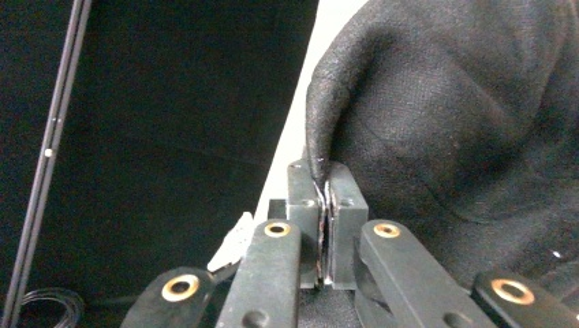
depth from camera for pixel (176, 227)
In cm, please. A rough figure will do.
125 cm

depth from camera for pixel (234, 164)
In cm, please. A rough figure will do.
130 cm

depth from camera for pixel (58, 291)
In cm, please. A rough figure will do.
108 cm

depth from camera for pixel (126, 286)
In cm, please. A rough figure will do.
122 cm

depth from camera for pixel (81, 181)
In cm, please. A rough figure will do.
101 cm

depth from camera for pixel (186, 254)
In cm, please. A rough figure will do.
132 cm

